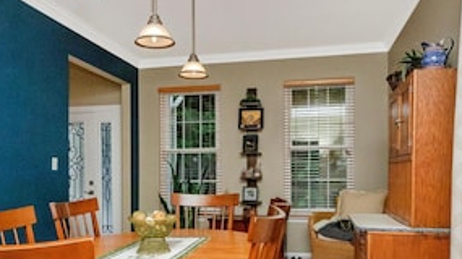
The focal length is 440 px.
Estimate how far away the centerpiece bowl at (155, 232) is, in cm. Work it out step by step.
Edge pixels: (130, 223), (175, 223)
Actual size ≈ 21.3 cm
Apparent size = 175 − 130 = 45 px
Depth = focal length × actual size / apparent size = 440 × 21.3 / 45 = 208.3 cm
